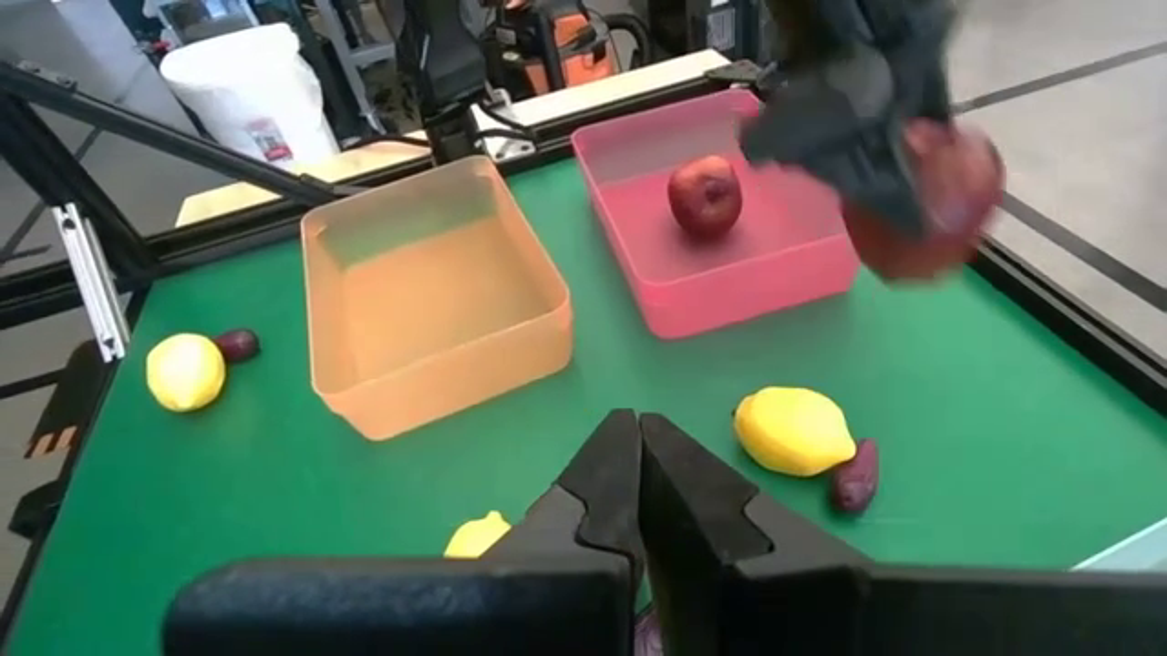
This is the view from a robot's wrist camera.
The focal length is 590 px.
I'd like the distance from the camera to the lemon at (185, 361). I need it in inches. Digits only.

18.2

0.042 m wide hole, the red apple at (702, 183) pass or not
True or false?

false

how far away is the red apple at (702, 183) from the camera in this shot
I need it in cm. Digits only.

50.9

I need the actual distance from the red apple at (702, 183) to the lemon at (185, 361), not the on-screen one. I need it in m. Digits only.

0.446

